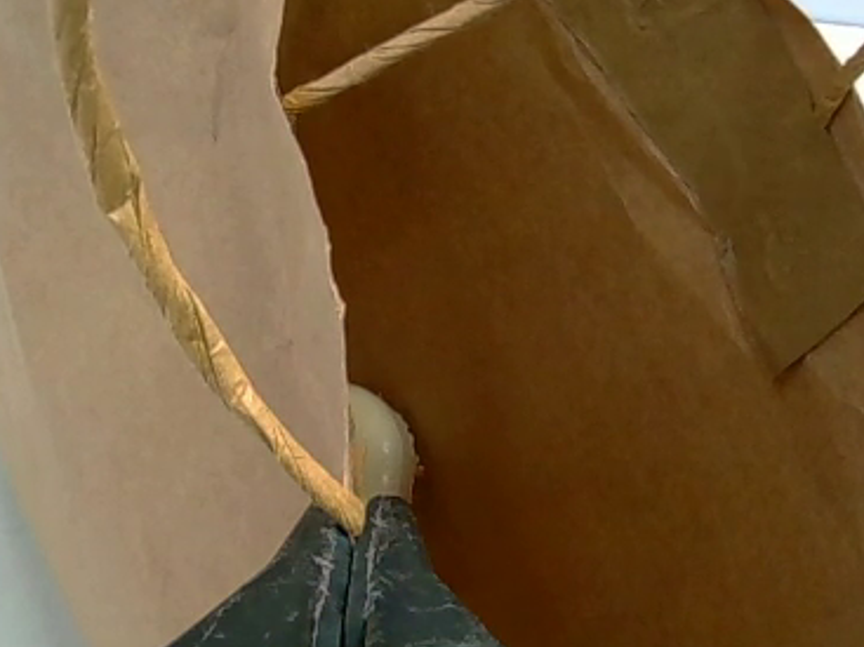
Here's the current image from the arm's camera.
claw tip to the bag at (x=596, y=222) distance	140 millimeters
